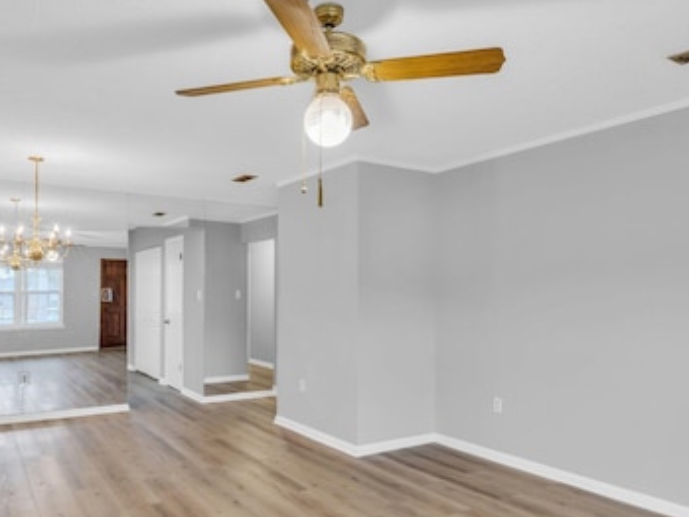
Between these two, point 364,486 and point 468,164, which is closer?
point 364,486

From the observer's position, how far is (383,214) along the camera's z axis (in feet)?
15.6

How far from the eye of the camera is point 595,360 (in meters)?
3.78

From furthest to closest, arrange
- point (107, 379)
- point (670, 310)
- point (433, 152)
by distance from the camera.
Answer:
1. point (107, 379)
2. point (433, 152)
3. point (670, 310)

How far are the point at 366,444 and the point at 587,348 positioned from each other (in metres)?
1.86

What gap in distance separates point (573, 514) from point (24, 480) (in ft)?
12.1

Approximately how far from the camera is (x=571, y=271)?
3.98 m

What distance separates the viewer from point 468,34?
251 cm

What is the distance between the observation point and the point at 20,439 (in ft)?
15.9

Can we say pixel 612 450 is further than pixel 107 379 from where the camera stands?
No

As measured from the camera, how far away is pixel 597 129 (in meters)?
3.87

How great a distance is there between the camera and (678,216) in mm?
3441

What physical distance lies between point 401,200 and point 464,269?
799mm

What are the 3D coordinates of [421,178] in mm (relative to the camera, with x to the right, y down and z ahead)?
(671, -685, 4998)

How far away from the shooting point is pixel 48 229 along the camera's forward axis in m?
7.45

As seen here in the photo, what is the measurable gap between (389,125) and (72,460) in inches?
138

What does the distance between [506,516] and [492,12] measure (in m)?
2.74

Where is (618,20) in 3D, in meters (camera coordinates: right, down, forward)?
(1.14, -0.98, 2.44)

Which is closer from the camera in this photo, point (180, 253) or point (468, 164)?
point (468, 164)

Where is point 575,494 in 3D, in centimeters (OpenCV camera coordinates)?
(154, 159, 367)

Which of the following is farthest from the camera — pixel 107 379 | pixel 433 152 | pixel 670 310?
pixel 107 379

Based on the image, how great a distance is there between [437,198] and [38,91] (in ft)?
10.5

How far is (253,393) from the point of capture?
6.93m
